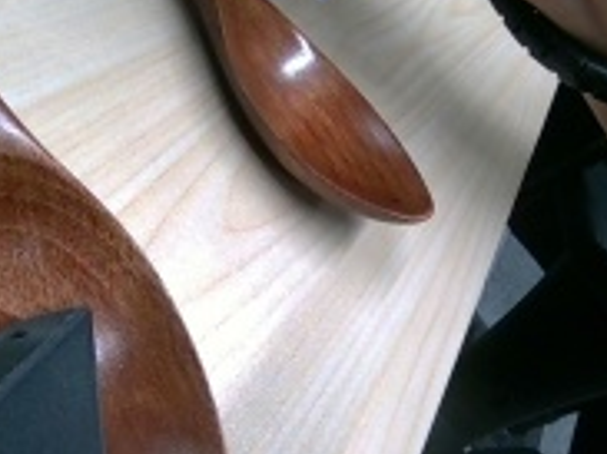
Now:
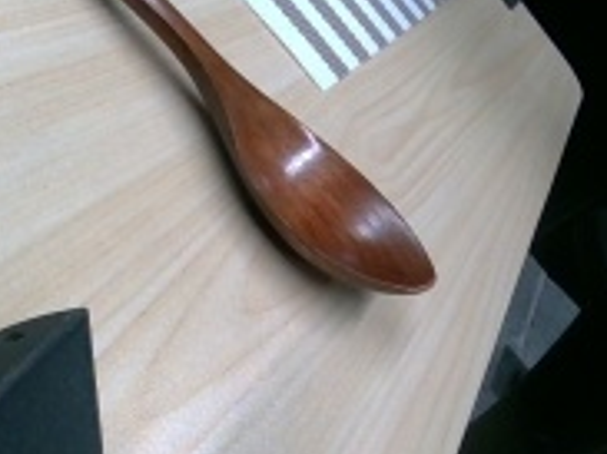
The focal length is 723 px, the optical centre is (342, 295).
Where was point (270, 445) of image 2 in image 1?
[250, 377]
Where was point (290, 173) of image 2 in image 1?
[282, 82]
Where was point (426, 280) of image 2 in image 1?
[424, 209]
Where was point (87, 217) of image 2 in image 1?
[53, 104]
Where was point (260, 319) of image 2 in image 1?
[242, 239]
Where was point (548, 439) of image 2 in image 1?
[511, 391]
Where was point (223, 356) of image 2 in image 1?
[202, 275]
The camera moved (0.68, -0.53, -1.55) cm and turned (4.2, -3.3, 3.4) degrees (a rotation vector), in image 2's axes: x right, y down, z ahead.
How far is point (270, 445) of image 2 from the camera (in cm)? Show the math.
In image 1: (250, 377)
Lens distortion: small
Without the rotation = (250, 377) rotated by (-4.2, 3.3, -3.4) degrees = (298, 435)
Shift in x = 298 - 270 = 28 px
Pixels from centre = 298 - 342 = -44 px
Depth = (focal length · move right - pixels from centre · move ahead) / shift = (723 · 0.68 - (-44) · (-1.55)) / 28 = (491.64 - 68.2) / 28 = 423.44 / 28 = 15.1 cm
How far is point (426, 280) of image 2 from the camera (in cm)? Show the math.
In image 1: (424, 209)
Lens distortion: small
Without the rotation = (424, 209) rotated by (-4.2, 3.3, -3.4) degrees = (462, 256)
Shift in x = 462 - 426 = 36 px
Pixels from centre = 462 - 342 = 120 px
Depth = (focal length · move right - pixels from centre · move ahead) / shift = (723 · 0.68 - 120 · (-1.55)) / 36 = (491.64 - (-186)) / 36 = 677.64 / 36 = 18.8 cm
